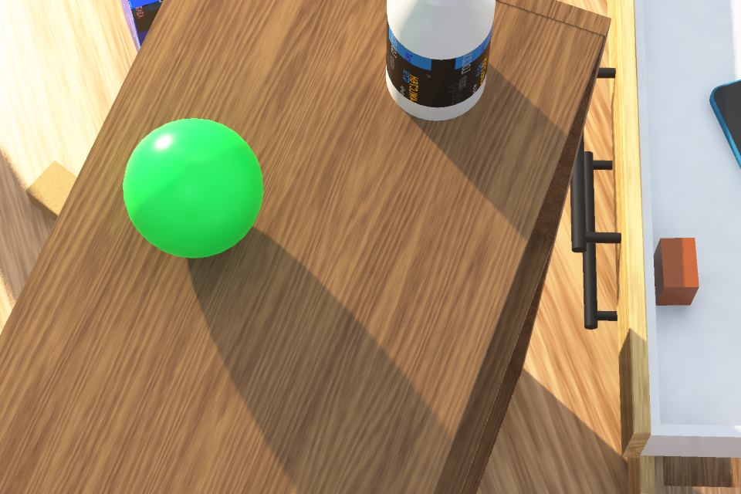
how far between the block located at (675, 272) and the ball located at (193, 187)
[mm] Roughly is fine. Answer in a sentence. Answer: Taking depth into account, the block located at (675, 272) and the ball located at (193, 187) are 529 mm apart.
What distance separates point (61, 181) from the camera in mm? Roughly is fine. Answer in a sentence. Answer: From the look of it, point (61, 181) is 1485 mm from the camera.
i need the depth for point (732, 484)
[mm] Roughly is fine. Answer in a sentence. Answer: The estimated depth of point (732, 484) from the camera is 1391 mm.
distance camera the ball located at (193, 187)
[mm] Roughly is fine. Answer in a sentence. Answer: The estimated depth of the ball located at (193, 187) from the camera is 812 mm.
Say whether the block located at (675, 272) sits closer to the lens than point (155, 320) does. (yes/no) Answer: No
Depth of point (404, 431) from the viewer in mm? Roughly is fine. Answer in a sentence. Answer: In this image, the depth of point (404, 431) is roughly 834 mm.
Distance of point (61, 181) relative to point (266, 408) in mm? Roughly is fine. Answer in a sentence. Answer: The straight-line distance between point (266, 408) and point (61, 181) is 693 mm.
